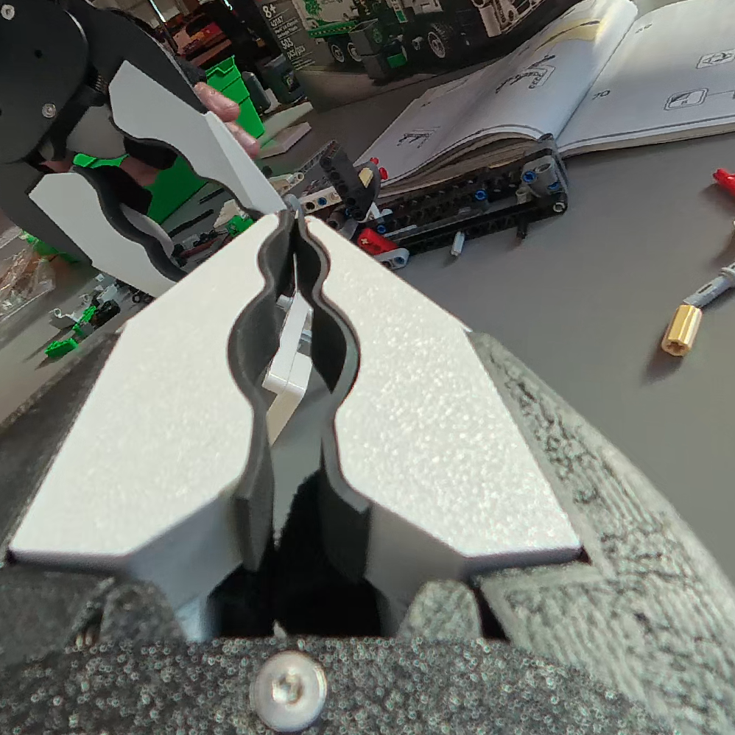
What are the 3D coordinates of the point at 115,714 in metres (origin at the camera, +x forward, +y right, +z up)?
(0.051, -0.021, -0.027)

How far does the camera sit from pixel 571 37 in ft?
1.195

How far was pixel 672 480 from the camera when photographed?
0.169 meters

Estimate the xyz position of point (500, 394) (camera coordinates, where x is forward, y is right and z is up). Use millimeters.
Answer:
(88, 18, -2)

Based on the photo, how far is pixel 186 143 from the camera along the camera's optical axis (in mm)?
229

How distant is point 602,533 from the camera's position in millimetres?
73

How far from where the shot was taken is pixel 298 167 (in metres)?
0.547

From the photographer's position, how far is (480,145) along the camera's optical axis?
32.9cm

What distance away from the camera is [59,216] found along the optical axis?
0.777 ft

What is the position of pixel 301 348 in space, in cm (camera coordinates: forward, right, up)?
(24.9, -3.0, 1.1)

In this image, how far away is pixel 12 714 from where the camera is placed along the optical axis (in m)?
0.050

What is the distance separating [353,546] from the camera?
76mm
